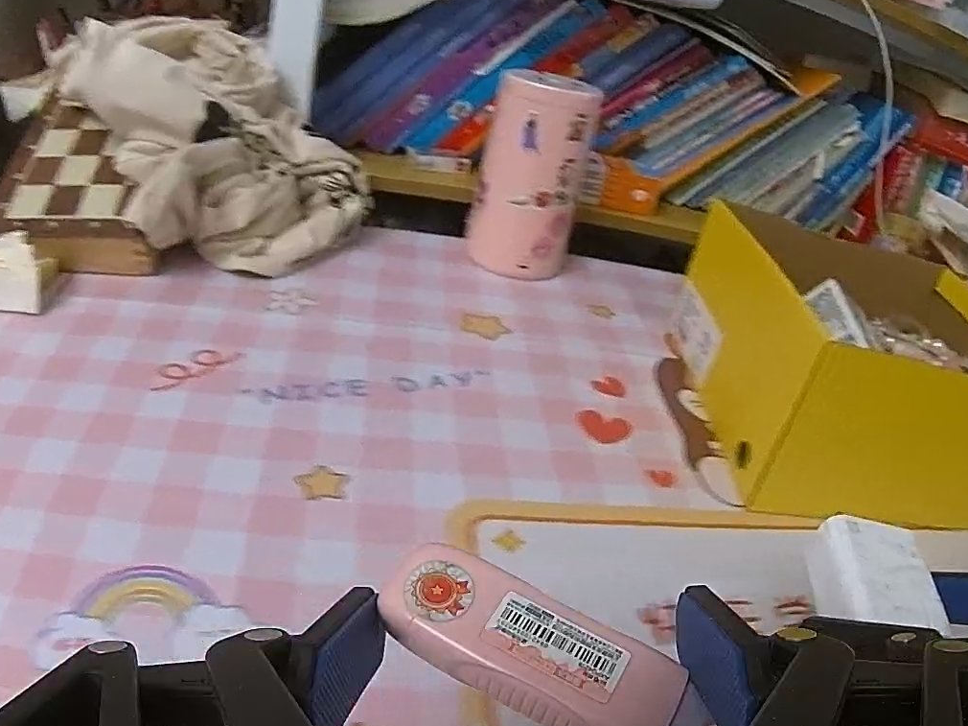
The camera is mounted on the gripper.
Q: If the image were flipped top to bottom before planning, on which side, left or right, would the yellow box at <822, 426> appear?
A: Right.
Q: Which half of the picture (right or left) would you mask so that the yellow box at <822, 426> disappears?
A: Right.
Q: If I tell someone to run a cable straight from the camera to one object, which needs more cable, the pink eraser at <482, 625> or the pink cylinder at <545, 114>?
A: The pink cylinder.
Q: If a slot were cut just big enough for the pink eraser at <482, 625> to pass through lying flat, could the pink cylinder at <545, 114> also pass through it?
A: No.
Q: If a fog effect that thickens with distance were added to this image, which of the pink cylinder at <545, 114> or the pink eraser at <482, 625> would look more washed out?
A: The pink cylinder.
